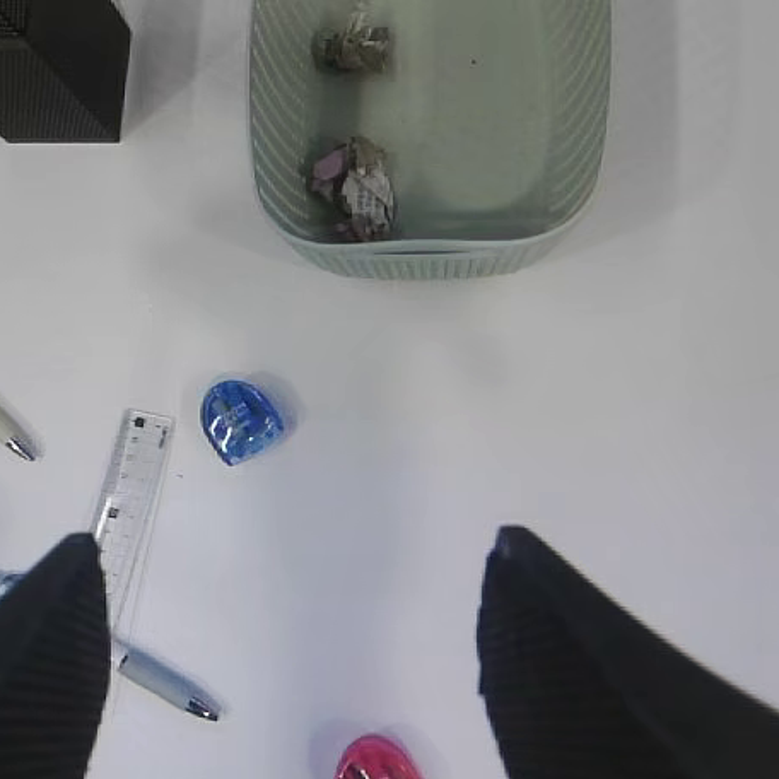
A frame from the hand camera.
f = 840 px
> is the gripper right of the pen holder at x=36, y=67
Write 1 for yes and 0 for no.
1
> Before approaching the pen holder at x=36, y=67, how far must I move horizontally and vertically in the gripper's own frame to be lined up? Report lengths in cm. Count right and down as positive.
[-11.4, -4.1]
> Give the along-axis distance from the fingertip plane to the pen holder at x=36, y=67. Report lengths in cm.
33.6
